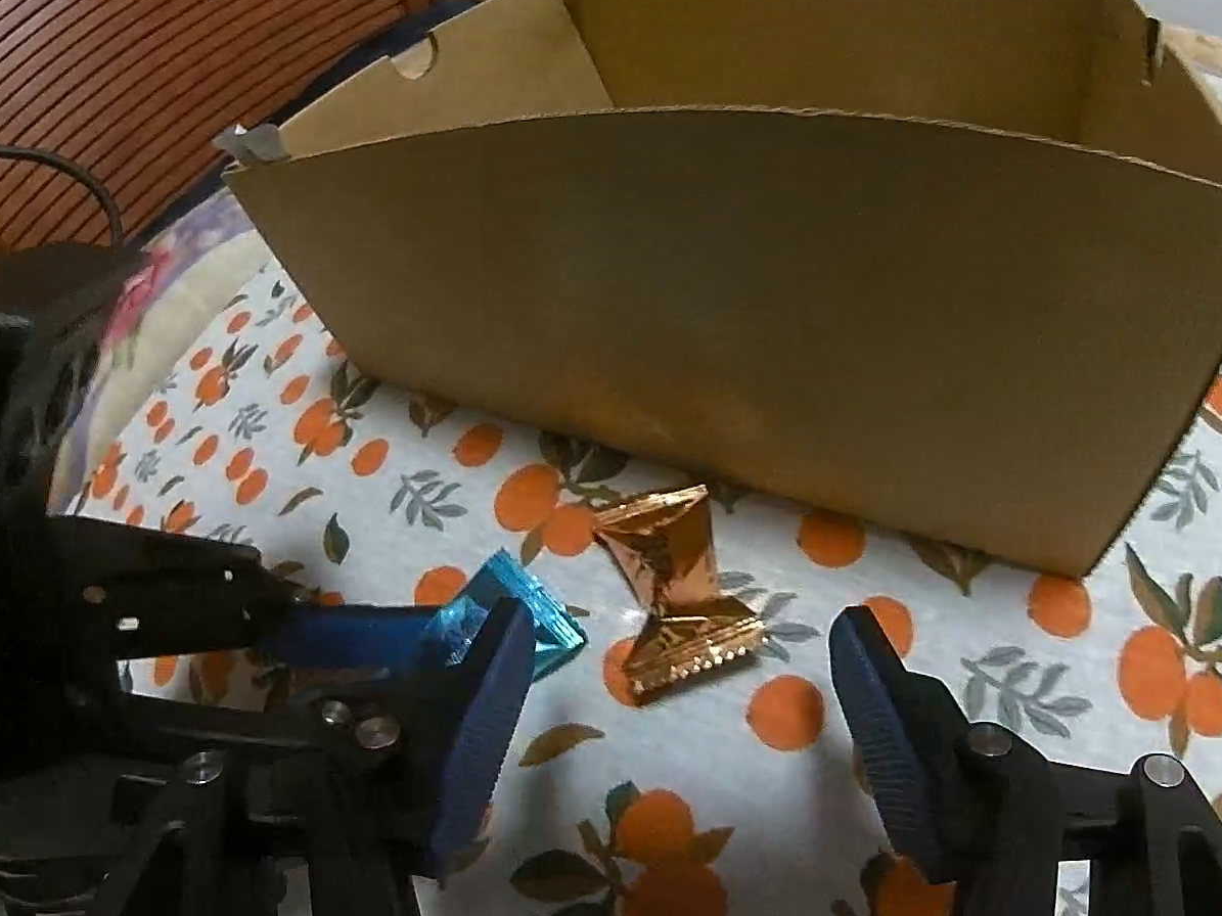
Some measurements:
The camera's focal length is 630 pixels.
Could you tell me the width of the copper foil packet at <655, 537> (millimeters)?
Approx. 29mm.
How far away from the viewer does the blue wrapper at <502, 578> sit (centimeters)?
Approx. 17.1cm.
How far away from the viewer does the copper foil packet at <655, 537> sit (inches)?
Approx. 7.1in.
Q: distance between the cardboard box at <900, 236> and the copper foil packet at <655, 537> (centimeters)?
Approx. 11.3cm.
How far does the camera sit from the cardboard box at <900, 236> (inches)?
Approx. 3.8in.
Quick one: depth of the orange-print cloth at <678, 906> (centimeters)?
Approx. 12.5cm.
